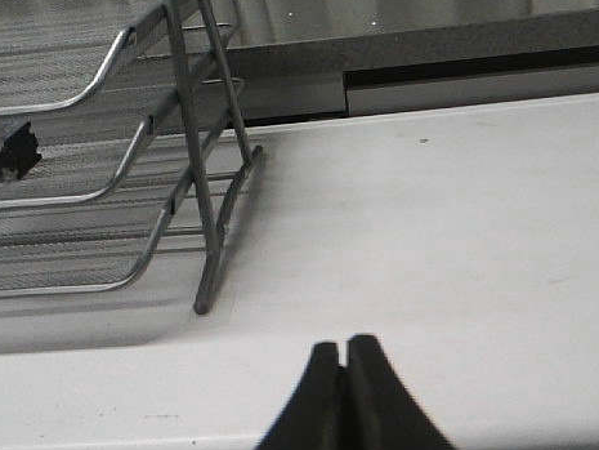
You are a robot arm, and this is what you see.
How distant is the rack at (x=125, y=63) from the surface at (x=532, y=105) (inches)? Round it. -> 19
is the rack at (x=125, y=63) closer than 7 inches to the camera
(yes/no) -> No
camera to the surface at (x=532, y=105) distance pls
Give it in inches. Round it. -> 27
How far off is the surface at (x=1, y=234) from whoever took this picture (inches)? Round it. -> 23
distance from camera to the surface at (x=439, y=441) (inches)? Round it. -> 3
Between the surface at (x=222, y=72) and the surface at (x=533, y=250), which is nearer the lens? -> surface at (x=533, y=250)
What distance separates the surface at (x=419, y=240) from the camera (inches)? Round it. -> 19
